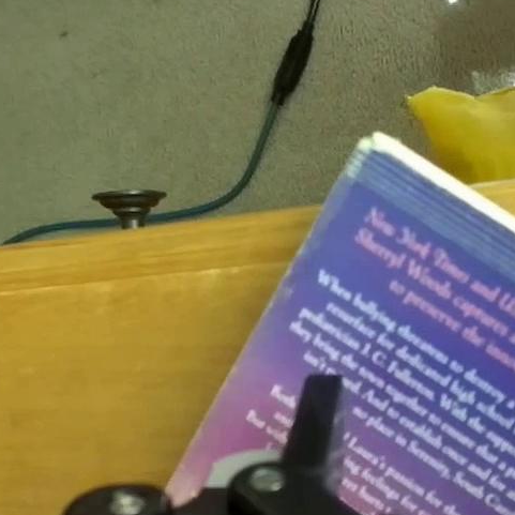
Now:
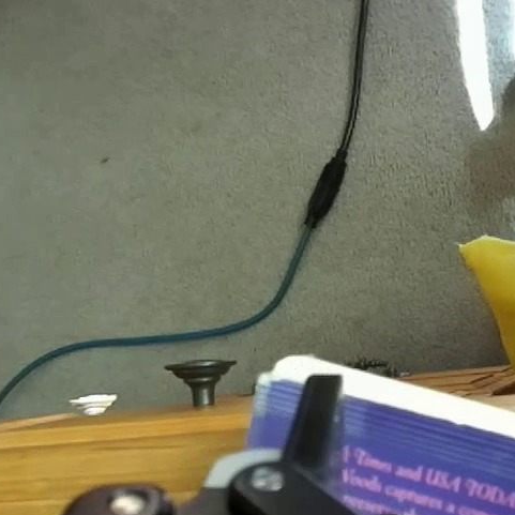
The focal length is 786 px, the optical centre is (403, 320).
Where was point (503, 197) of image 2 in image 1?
[473, 72]
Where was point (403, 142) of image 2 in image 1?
[371, 14]
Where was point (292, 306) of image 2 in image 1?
[260, 187]
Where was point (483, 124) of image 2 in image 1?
out of view
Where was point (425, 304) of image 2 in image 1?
hidden
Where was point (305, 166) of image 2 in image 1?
[271, 40]
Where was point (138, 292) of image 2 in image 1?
[104, 173]
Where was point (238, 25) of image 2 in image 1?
out of view
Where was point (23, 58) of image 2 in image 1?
out of view
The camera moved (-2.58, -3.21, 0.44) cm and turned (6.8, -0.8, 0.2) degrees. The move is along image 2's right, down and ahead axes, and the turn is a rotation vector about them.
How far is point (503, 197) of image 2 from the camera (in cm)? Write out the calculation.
Same point in image 1: (473, 72)
Lens distortion: small
Corrected for the turn = (473, 72) rotated by (-6.8, 0.8, -0.2) degrees = (481, 171)
Disparity in y = 171 - 197 = -26 px
Pixels from centre = 171 - 320 = -149 px
Depth = (focal length × move down - pixels from centre × move ahead) / disparity = (786 × (-3.21) - (-149) × 0.44) / (-26) = (-2523.06 - (-65.56)) / (-26) = -2457.5 / (-26) = 94.5 cm
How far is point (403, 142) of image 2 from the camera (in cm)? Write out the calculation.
Same point in image 1: (371, 14)
Lens distortion: small
Corrected for the turn = (371, 14) rotated by (-6.8, 0.8, -0.2) degrees = (382, 117)
Disparity in y = 117 - 142 = -25 px
Pixels from centre = 117 - 320 = -203 px
Depth = (focal length × move down - pixels from centre × move ahead) / disparity = (786 × (-3.21) - (-203) × 0.44) / (-25) = (-2523.06 - (-89.32)) / (-25) = -2433.74 / (-25) = 97.3 cm
